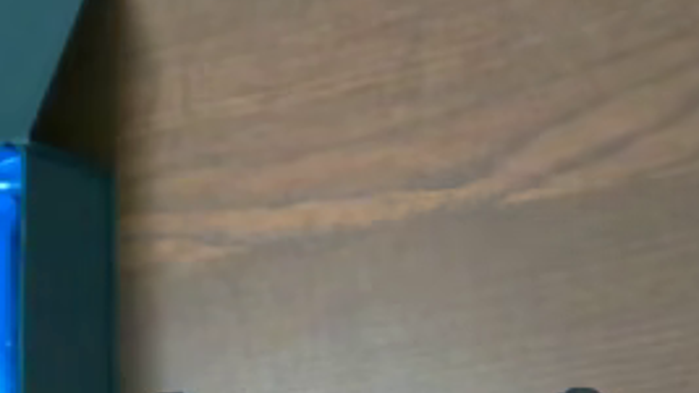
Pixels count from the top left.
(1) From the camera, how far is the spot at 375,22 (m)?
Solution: Roughly 0.474 m.
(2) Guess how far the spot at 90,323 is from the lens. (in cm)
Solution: Somewhere near 47.1 cm.
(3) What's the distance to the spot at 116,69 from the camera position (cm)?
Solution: About 51.8 cm from the camera.
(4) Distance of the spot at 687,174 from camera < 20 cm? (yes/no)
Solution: no
